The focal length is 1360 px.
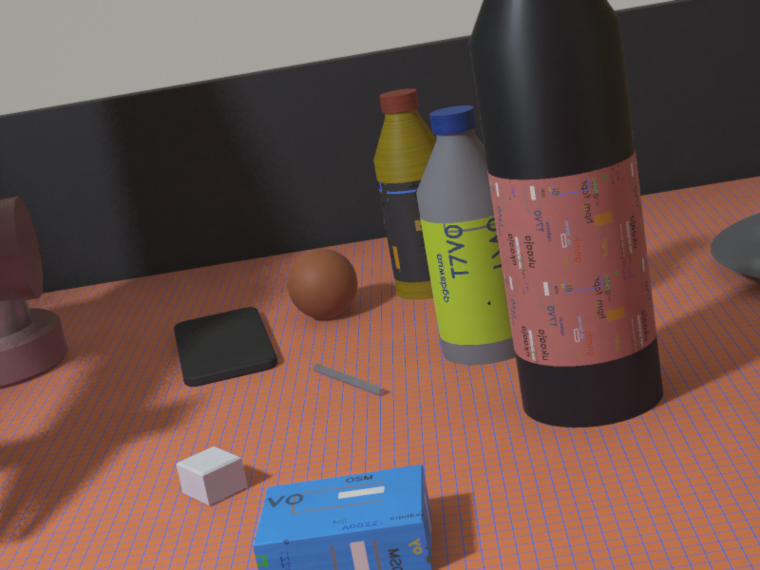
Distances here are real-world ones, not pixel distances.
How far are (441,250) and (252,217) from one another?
0.43 meters

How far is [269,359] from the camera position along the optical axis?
1.01 metres

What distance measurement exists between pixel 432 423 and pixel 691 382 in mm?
164

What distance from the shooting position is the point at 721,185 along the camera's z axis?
128.4cm

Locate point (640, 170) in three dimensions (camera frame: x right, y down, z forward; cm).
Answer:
(25.0, -11.0, 130.5)

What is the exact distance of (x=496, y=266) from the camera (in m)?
0.93

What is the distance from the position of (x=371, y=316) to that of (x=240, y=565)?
390mm

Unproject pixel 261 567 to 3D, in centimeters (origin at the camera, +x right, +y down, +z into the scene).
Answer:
(-5.9, 14.2, 68.3)

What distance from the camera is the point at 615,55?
2.517ft

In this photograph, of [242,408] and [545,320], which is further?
[242,408]

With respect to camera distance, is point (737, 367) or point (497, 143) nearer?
point (497, 143)

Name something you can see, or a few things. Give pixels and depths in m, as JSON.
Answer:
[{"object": "ball", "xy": [322, 283], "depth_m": 1.069}, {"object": "phone", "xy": [223, 347], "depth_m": 1.051}]

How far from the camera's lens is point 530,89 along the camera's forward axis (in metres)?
0.76

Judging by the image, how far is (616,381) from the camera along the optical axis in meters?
0.81

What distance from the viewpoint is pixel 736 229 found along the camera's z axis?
109.4cm

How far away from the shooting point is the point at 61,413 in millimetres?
994

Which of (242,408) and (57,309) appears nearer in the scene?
(242,408)

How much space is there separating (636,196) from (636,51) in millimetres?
512
